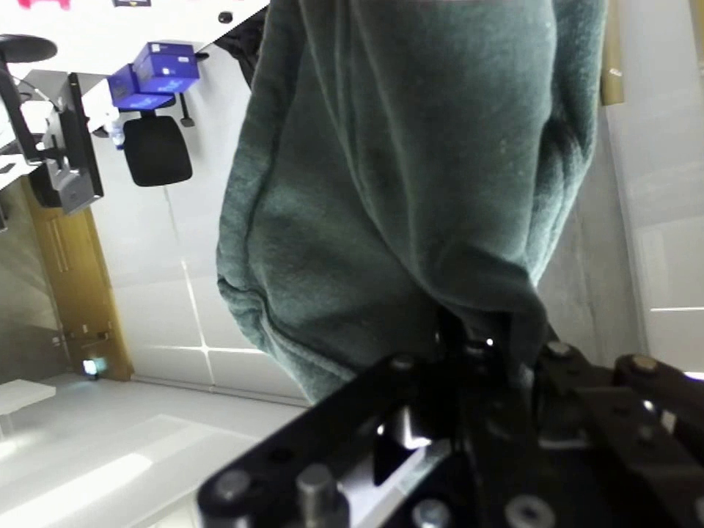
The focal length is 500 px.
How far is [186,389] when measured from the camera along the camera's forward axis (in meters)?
5.002

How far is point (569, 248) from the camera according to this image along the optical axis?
1.759m

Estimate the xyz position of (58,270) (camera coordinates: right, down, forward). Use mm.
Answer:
(-3647, 78, 6566)

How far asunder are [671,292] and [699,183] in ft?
1.522

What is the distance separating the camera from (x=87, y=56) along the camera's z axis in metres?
1.901

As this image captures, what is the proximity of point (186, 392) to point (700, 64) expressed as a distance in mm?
4665

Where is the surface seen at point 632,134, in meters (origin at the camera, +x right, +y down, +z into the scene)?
(1.165, -0.538, 2.001)

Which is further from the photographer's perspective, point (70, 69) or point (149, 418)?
point (149, 418)

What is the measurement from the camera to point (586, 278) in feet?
5.703

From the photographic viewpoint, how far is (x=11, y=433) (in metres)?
4.720

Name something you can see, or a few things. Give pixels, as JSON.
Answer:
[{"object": "green cloth", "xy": [397, 184]}]

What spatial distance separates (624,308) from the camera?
200.0 cm

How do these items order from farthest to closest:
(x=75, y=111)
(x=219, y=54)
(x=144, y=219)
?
1. (x=144, y=219)
2. (x=219, y=54)
3. (x=75, y=111)

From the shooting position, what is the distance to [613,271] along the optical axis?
193.4cm

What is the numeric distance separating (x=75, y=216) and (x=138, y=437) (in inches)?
114.02

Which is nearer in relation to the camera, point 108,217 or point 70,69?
point 70,69

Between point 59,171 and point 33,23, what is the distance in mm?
449

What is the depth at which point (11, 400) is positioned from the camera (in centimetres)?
463.0
